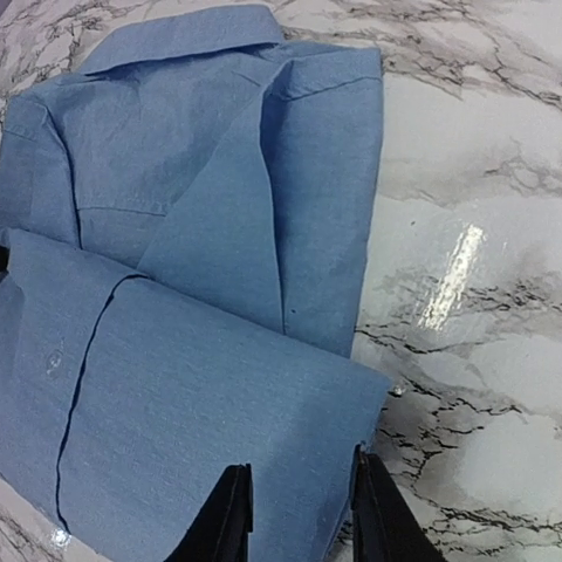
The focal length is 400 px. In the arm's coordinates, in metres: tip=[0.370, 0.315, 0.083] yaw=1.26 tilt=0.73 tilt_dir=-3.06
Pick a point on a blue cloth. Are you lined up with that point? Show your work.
Blue cloth: pixel (159, 342)
Where the gripper would land if it went straight down: (322, 455)
Gap right in the picture ≈ -0.063 m
Gap up in the picture ≈ 0.039 m
Picture right, in the arm's axes = (cos(yaw), sin(yaw)) = (cos(1.26), sin(1.26)) = (0.306, 0.952)
Picture up, in the arm's axes = (-sin(yaw), cos(yaw)) = (-0.952, 0.306)
Move = gap right * picture right + gap up * picture up = -0.063 * (0.306, 0.952) + 0.039 * (-0.952, 0.306) = (-0.056, -0.048) m
Target = tip + move = (0.370, 0.315) + (-0.056, -0.048) = (0.314, 0.267) m
Distance to move = sqrt((-0.056)^2 + (-0.048)^2) = 0.074 m
Lined up (within 0.02 m)? 0.074 >= 0.02, so no
